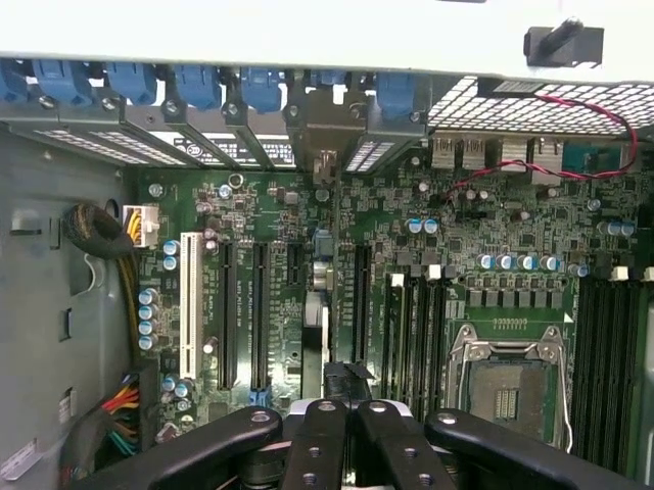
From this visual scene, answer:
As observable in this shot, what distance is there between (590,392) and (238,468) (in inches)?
10.00

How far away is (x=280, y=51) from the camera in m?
0.093

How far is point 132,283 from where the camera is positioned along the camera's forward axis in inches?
9.38

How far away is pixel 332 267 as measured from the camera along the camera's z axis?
0.177 m

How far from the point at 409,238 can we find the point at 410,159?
4.8 cm

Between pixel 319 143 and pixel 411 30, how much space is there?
0.068 m

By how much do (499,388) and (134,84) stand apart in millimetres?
255

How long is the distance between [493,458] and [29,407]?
176mm

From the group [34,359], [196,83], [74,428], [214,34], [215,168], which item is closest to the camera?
[214,34]

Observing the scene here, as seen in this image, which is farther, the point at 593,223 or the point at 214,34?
the point at 593,223

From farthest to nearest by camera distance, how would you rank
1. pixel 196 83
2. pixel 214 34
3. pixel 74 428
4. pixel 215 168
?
pixel 215 168 > pixel 74 428 > pixel 196 83 > pixel 214 34

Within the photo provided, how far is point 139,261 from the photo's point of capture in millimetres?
241

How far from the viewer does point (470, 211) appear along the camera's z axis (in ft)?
0.801

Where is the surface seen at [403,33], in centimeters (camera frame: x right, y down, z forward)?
(1.8, -5.1, 9.4)

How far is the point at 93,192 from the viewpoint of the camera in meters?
0.204

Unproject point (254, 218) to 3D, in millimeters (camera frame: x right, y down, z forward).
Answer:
(-43, -19, 244)

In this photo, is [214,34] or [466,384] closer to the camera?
[214,34]

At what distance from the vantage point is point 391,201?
0.809 feet

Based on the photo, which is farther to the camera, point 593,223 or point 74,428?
point 593,223

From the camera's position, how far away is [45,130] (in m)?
0.144

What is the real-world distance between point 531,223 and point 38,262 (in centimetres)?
26.4

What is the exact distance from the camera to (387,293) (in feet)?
0.814

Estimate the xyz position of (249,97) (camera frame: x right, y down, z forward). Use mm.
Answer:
(-24, -47, 124)
